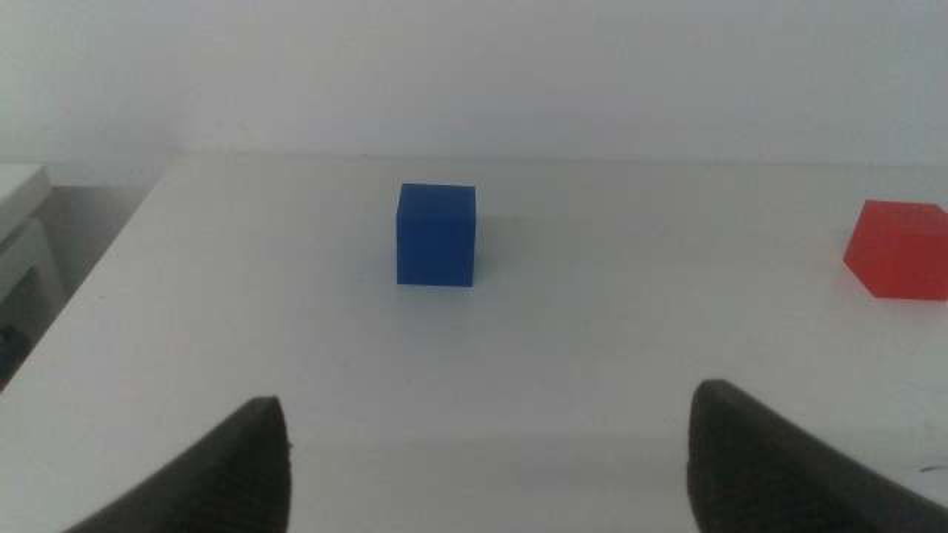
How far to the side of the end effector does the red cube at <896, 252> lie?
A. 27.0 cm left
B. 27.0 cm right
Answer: B
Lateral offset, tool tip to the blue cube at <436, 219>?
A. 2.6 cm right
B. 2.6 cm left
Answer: B
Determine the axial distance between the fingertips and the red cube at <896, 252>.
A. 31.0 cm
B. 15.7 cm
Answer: A
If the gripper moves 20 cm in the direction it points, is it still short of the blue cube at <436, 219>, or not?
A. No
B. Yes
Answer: B
